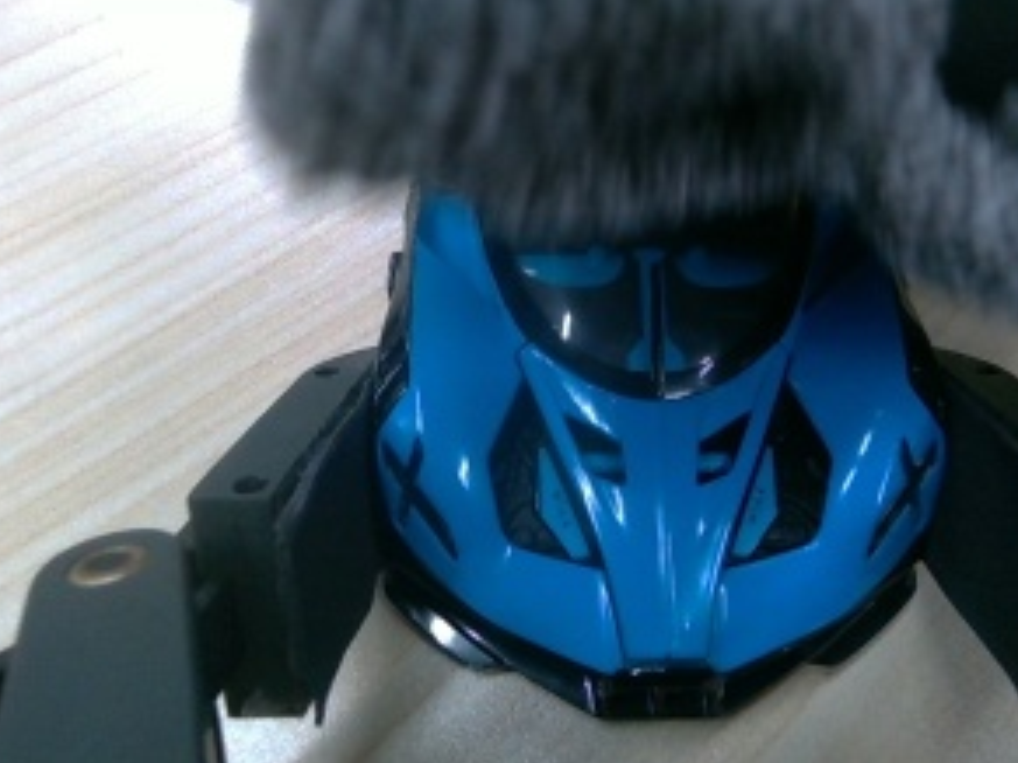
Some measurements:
<question>In the real world, how wide is the glossy blue toy car? [centimeters] No need to be exact.</question>
<answer>6</answer>
